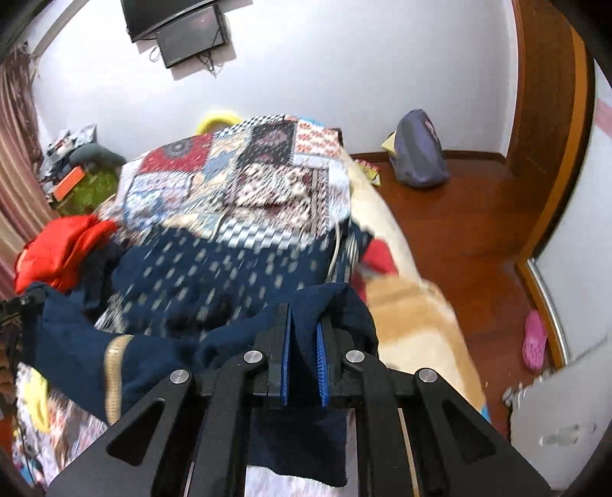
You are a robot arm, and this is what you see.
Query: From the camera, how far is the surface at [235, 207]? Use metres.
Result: 0.488 m
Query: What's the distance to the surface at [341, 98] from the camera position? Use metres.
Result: 1.137 m
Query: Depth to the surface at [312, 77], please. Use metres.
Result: 1.047 m
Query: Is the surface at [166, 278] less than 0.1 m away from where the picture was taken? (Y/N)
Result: N
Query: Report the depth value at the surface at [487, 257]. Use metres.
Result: 0.812 m
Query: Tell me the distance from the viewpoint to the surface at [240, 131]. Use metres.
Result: 0.671 m
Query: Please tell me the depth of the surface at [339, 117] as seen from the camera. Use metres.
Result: 1.237 m
